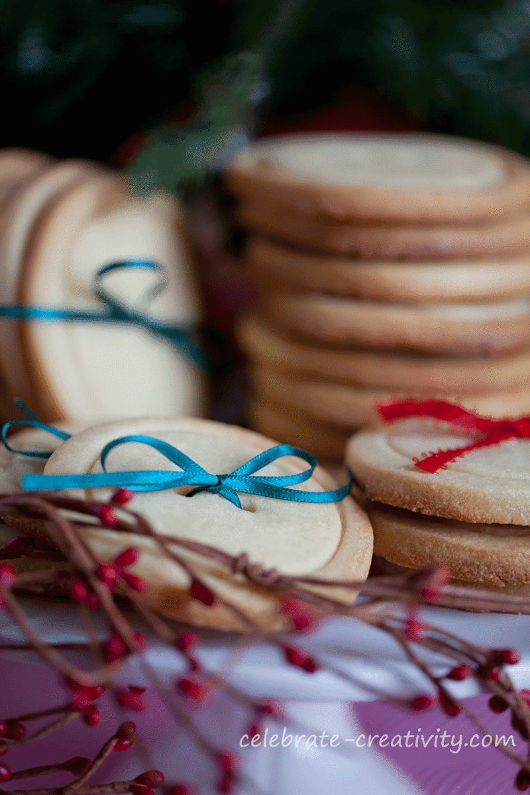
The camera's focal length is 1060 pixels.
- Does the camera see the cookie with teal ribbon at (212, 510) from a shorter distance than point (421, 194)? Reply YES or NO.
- YES
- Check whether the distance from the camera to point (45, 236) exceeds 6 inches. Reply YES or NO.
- YES
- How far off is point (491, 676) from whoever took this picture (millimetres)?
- 187 millimetres
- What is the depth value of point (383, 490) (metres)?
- 0.228 metres
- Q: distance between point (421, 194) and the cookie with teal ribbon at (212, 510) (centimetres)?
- 11.1 centimetres
